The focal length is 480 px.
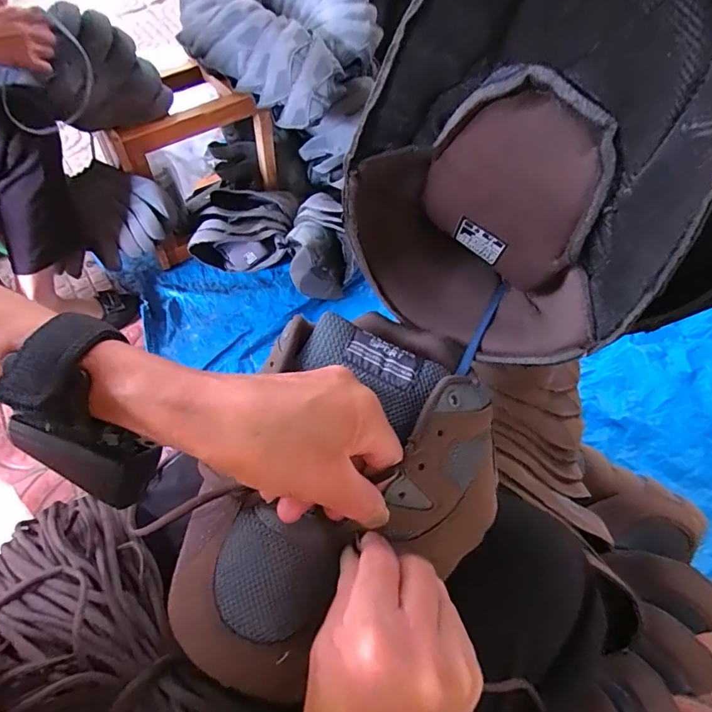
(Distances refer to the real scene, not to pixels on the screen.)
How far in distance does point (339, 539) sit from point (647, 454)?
0.75 meters

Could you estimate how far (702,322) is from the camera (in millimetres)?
981

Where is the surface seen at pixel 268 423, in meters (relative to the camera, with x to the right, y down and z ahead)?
(-0.036, 0.028, 0.190)

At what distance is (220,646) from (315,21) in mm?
1003

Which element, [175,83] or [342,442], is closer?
[342,442]

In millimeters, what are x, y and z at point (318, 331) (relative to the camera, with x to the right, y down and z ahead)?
(-22, -14, 275)

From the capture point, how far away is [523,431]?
17.02 inches

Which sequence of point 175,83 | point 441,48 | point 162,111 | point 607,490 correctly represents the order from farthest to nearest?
point 175,83, point 162,111, point 607,490, point 441,48

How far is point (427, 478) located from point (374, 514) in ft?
0.12

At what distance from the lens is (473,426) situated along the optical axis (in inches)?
10.38

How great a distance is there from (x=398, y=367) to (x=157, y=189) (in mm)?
780

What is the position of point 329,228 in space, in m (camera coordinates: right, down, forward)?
(-0.053, -0.243, 0.916)

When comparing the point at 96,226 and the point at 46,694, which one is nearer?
the point at 46,694

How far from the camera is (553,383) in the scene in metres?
0.44

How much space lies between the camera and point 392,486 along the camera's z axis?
0.24m

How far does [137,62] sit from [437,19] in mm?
854

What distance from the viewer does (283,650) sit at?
22.6 centimetres

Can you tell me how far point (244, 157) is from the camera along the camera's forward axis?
3.349ft

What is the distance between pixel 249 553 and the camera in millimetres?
241

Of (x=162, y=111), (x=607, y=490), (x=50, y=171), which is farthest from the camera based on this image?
(x=162, y=111)

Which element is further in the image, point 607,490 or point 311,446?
point 607,490

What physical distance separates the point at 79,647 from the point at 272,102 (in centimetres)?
87.9

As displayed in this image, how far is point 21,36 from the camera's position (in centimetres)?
63.3
